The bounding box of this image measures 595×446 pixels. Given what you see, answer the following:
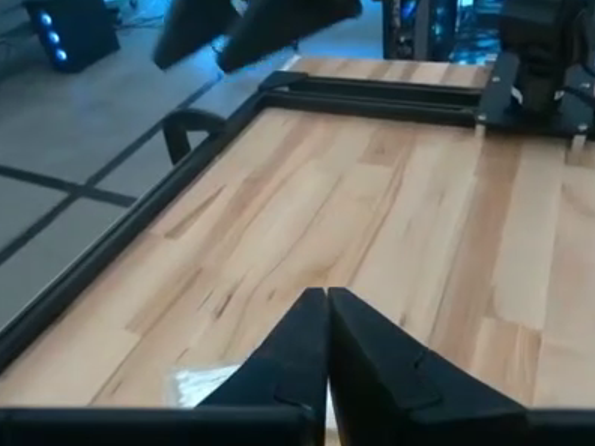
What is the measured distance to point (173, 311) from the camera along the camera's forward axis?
17.64 inches

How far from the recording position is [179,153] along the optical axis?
689 millimetres

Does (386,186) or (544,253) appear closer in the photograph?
(544,253)

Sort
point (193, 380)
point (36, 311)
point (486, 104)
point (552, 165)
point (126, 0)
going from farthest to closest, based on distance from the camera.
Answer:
point (126, 0) → point (486, 104) → point (552, 165) → point (36, 311) → point (193, 380)

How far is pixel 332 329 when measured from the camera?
0.085 meters

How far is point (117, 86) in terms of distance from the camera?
3.092 m

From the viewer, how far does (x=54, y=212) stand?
6.859ft

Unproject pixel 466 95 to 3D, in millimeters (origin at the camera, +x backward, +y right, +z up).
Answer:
(-653, 225, 170)

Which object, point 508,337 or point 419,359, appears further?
point 508,337

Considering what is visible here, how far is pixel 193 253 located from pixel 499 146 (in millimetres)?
381

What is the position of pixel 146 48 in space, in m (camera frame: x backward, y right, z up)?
(-3.584, -1.123, 1.294)

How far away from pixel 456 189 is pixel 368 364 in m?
0.495

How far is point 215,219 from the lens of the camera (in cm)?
54.8

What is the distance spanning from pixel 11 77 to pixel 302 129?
3.644 m

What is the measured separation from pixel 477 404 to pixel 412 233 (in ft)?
1.448

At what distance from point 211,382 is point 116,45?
3747mm

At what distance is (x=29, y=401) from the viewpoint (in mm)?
392

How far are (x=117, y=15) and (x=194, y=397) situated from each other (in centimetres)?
428.4

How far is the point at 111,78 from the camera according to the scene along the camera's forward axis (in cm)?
322.0

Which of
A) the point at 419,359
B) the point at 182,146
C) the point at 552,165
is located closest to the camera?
the point at 419,359

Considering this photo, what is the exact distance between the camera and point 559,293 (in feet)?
1.345

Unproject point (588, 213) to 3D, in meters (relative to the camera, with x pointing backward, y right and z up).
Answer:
(-0.480, 0.284, 0.009)

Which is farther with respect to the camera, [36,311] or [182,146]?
[182,146]
